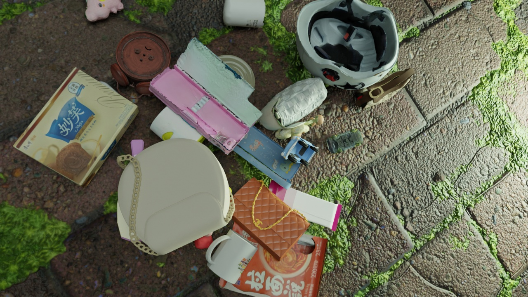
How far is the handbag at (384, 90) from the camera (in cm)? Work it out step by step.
Opposite edges: (356, 105), (414, 73)
Physical span ≈ 17.4 cm
Span in pixels = √((414 − 356)² + (105 − 73)²) = 66 px
Focal length ≈ 380 px
Depth = focal length × physical span ÷ span in pixels = 380 × 17.4 ÷ 66 = 100.2 cm
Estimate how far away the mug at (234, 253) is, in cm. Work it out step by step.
Opposite edges: (241, 235), (215, 274)
Physical span ≈ 9.9 cm
Span in pixels = √((241 − 215)² + (274 − 235)²) = 47 px
Depth = focal length × physical span ÷ span in pixels = 380 × 9.9 ÷ 47 = 80.0 cm
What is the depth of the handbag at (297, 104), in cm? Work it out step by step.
Opposite edges: (319, 77), (269, 130)
Physical span ≈ 17.8 cm
Span in pixels = √((319 − 269)² + (130 − 77)²) = 73 px
Depth = focal length × physical span ÷ span in pixels = 380 × 17.8 ÷ 73 = 92.7 cm
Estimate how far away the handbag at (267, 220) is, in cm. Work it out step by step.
Opposite edges: (236, 192), (295, 243)
Physical span ≈ 17.8 cm
Span in pixels = √((295 − 236)² + (243 − 192)²) = 78 px
Depth = focal length × physical span ÷ span in pixels = 380 × 17.8 ÷ 78 = 86.7 cm
